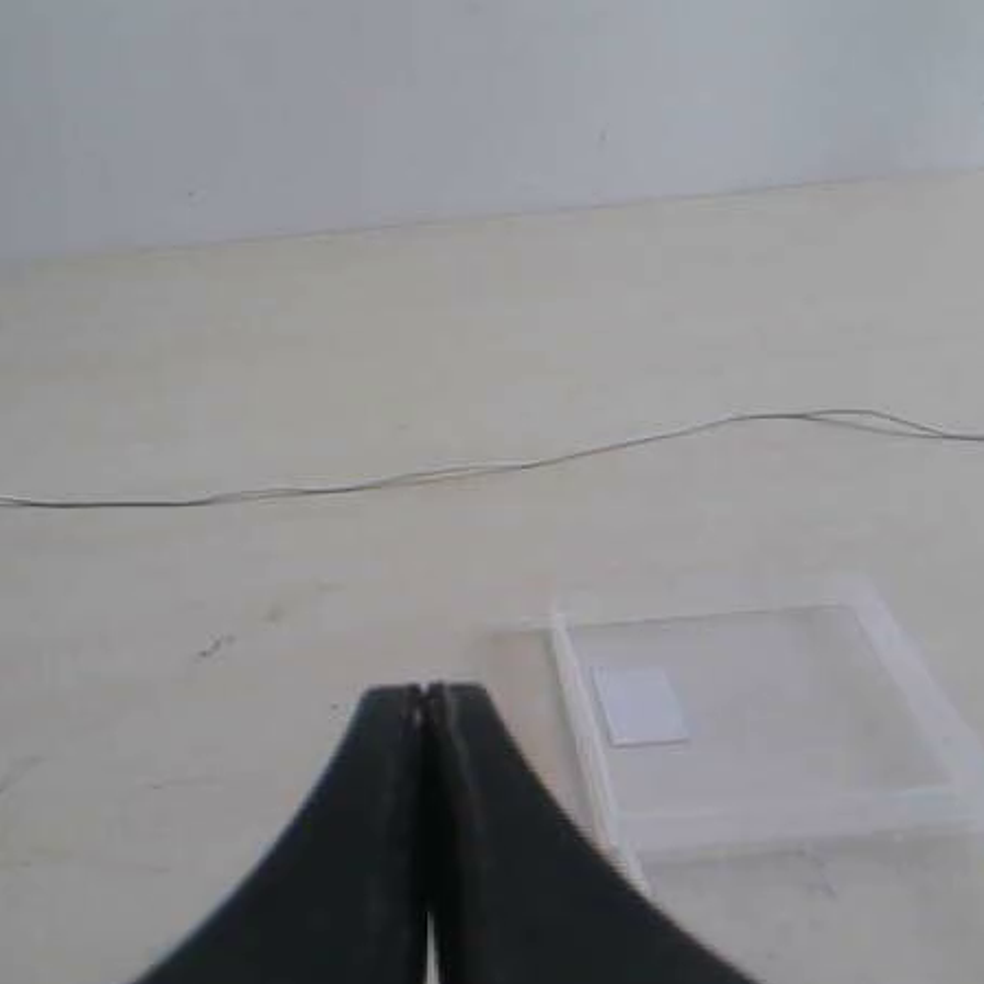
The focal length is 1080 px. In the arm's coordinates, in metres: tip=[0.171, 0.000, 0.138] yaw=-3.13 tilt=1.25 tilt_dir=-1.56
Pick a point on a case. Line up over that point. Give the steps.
Case: at (790, 744)
Spot straight below the gripper: below the picture
Offset right in the picture ≈ 0.114 m
Offset up in the picture ≈ 0.135 m
Picture right, in the arm's axes = (cos(yaw), sin(yaw)) = (cos(-3.13), sin(-3.13)) = (-1.000, -0.012)
Picture up, in the arm's axes = (-sin(yaw), cos(yaw)) = (0.012, -1.000)
Move = offset right * picture right + offset up * picture up = 0.114 * (-1.000, -0.012) + 0.135 * (0.012, -1.000) = (-0.112, -0.136) m
Target = tip + move = (0.171, 0.000) + (-0.112, -0.136) = (0.059, -0.136) m
Length of the move = sqrt((-0.112)^2 + (-0.136)^2) = 0.176 m
Lined up already (within 0.02 m)? 0.176 >= 0.02, so no
